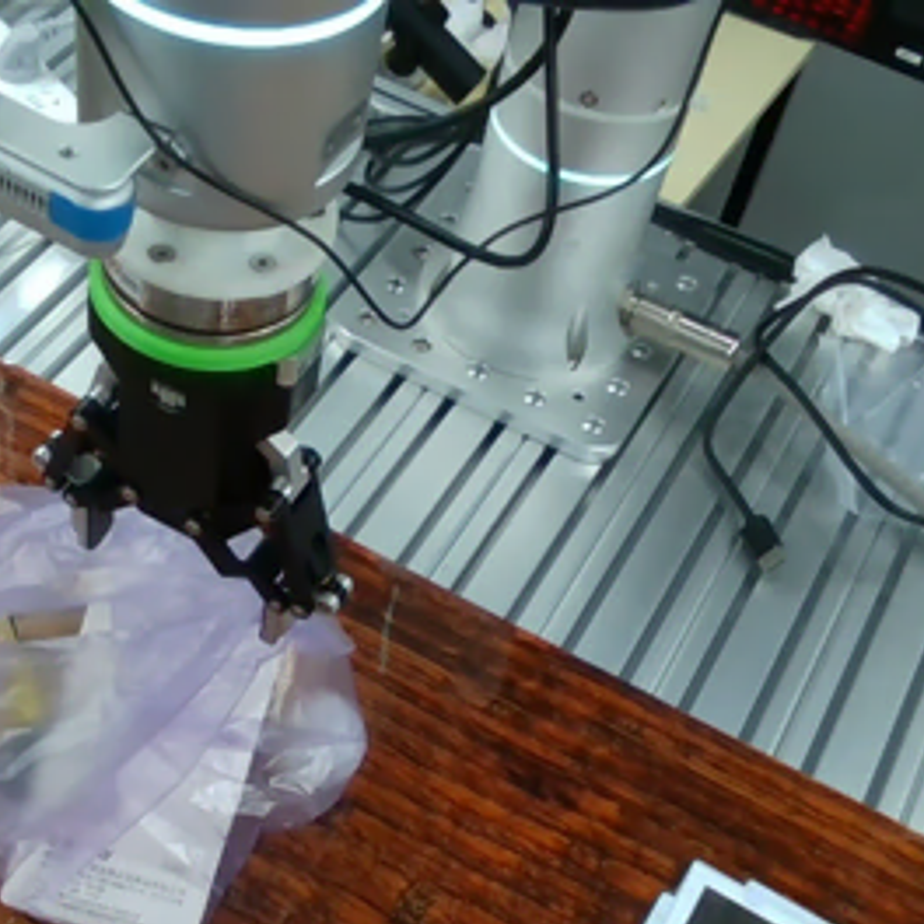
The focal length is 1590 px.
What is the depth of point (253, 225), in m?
0.516
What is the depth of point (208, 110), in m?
0.479
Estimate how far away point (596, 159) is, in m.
1.002
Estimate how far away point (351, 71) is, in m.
0.492
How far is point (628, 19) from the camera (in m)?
0.929
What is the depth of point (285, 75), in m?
0.481
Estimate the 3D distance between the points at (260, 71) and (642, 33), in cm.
53.5
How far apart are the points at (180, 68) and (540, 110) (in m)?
0.576
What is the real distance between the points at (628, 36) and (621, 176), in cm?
10.0
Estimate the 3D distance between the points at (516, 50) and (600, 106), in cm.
6.9
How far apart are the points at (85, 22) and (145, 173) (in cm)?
5.0
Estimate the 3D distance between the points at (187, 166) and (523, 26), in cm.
56.7
